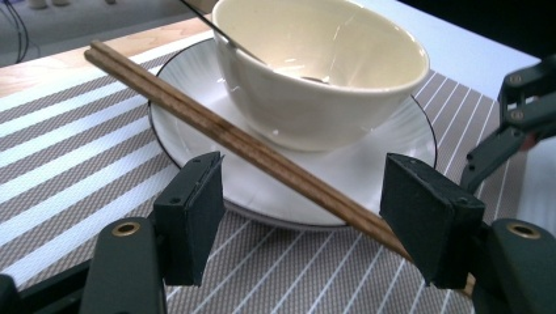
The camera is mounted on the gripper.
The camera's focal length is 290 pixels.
Is the surface at (294, 285) less than 9 cm away from where the picture was taken?
Options: No | Yes
Answer: No
What's the distance from my viewpoint to the white plate at (367, 164)?
Options: 5 cm | 19 cm | 10 cm | 3 cm
Answer: 19 cm
Guess how far the surface at (417, 118) is from the lens.
Options: 10 cm | 19 cm
Answer: 19 cm
